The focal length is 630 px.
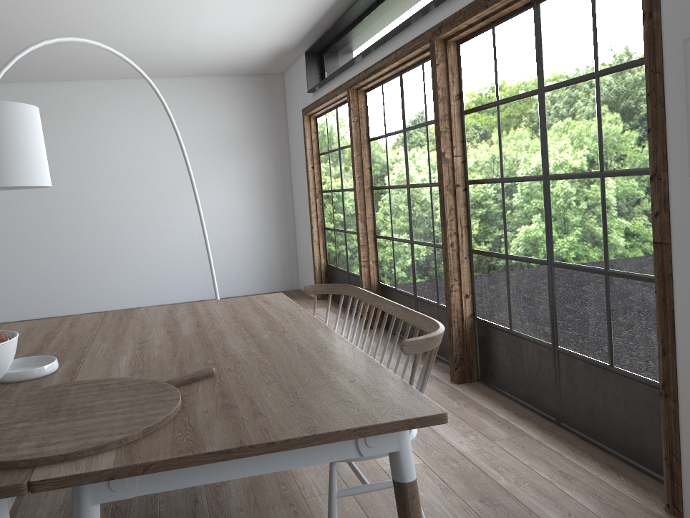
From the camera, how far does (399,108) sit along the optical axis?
4.91 metres

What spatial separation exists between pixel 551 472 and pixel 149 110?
254 inches

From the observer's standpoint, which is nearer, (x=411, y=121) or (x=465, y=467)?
(x=465, y=467)

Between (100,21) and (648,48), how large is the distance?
4375 millimetres

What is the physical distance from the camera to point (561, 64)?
3.01m

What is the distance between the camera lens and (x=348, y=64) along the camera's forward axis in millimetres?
5391

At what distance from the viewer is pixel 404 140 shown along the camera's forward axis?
4.88 meters

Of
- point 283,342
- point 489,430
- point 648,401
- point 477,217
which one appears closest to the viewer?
point 283,342

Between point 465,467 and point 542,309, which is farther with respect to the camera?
point 542,309

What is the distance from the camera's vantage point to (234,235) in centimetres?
810

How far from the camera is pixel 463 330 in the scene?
4.12 metres

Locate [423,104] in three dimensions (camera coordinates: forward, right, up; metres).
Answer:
(4.50, 0.55, 1.10)

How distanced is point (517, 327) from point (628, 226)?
3.54 feet

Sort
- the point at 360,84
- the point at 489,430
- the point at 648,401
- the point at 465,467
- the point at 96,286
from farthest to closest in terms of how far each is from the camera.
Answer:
the point at 96,286, the point at 360,84, the point at 489,430, the point at 465,467, the point at 648,401

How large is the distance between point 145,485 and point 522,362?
2.64 meters

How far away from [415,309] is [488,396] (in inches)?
49.9

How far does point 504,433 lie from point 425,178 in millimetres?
1957

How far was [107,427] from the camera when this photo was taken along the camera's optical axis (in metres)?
1.51

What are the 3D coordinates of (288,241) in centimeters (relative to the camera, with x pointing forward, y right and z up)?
(832, -74, 24)

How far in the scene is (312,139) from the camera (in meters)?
7.31

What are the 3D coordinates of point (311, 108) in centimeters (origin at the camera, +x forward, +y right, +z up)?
(690, -37, 166)

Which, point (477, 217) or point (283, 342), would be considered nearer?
point (283, 342)

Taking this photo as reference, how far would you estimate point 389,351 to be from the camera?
5.02 m
